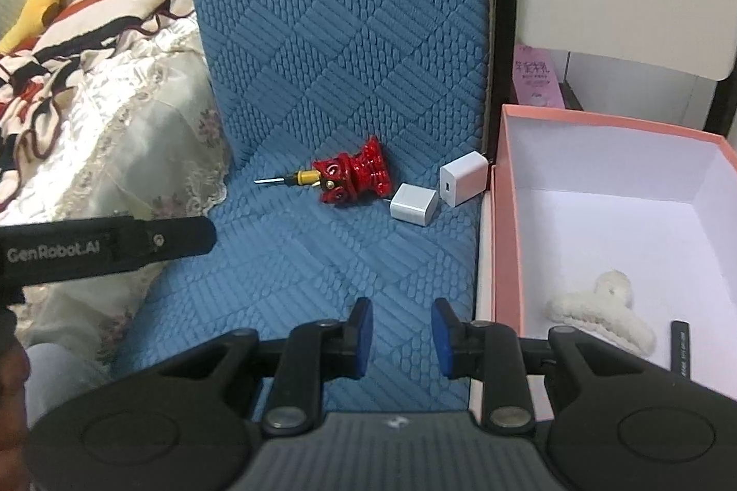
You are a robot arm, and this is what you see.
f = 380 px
### If someone denied that the white plug adapter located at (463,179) is nearer the camera than the pink card located at (535,83), would they be wrong or right?
Wrong

### Which of the pink card located at (535,83) or the white plug adapter could a straight wire from the camera reach using the shorter length?
The white plug adapter

### Suppose the robot is aiming for the white plush toy but is positioned above the white plug adapter by mistake. To fix this, should it move right or left?
Right

### Interpolating halfway from the white plush toy toward the white plug adapter, is the new point to the left or right of where you started?
Left

### Which way should the camera turn, right or left, for the pink card located at (535,83) to still be visible after whatever is at the centre of the current view has left the frame?
Right

